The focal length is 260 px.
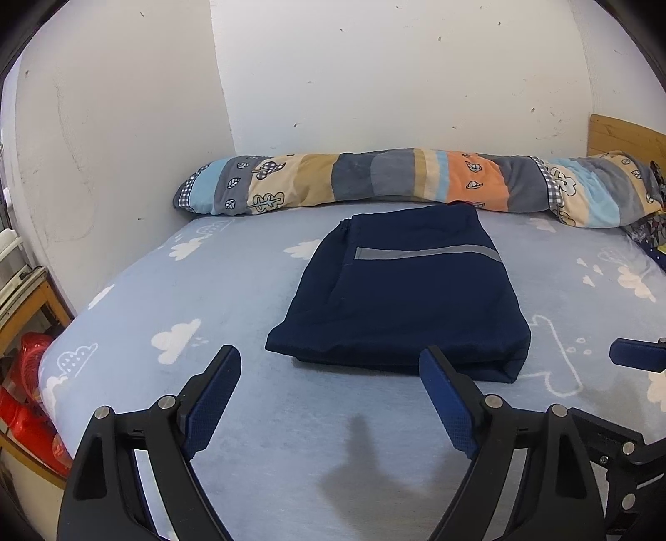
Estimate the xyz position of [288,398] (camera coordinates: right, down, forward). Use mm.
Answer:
(-44, 120, 238)

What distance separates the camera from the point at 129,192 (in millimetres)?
618

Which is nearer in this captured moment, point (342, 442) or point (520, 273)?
point (342, 442)

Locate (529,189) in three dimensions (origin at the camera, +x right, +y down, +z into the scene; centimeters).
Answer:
(49.9, -22.8, 47.5)

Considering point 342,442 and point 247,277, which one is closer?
point 342,442

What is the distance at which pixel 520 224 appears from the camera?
0.49m

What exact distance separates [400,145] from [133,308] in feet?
3.75

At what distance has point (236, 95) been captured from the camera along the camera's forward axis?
981 millimetres

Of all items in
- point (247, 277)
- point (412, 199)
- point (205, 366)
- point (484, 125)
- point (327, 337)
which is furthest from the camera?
point (484, 125)

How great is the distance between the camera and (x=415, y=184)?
0.60 metres

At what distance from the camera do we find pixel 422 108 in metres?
0.88

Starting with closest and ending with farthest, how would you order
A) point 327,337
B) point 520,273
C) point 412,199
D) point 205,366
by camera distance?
point 327,337 → point 205,366 → point 520,273 → point 412,199

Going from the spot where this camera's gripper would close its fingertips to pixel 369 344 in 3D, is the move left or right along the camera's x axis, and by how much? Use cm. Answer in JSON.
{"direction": "right", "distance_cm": 3.4}

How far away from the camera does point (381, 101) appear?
90.9cm

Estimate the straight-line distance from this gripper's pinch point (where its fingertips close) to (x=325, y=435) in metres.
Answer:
0.12

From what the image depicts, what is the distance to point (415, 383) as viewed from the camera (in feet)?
0.75

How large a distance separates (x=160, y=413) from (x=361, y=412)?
191 mm

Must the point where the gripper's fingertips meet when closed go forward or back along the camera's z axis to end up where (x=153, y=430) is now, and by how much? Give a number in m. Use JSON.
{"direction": "back", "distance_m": 0.077}

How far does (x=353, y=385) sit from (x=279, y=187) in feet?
2.05

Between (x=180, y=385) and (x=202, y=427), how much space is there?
0.25 m

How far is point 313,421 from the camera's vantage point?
21.3cm

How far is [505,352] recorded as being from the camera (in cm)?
17.7

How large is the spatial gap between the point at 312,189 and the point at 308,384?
0.57m

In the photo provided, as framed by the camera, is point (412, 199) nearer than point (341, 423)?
No

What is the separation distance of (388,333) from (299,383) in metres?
0.11

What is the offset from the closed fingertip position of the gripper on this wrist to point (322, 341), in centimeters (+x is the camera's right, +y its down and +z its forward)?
(-0.8, 2.3, 10.1)

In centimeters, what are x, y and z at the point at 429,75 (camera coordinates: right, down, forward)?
(42.0, -87.4, 78.0)
